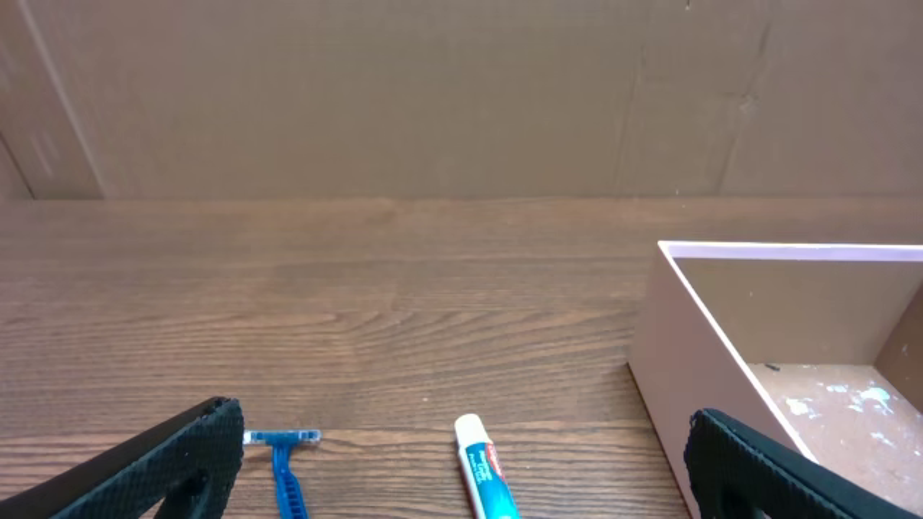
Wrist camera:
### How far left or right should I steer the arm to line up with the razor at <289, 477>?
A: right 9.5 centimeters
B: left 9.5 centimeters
B

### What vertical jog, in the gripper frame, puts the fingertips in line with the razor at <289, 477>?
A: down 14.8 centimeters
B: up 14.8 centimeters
A

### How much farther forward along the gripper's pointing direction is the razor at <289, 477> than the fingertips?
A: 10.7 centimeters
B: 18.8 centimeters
A

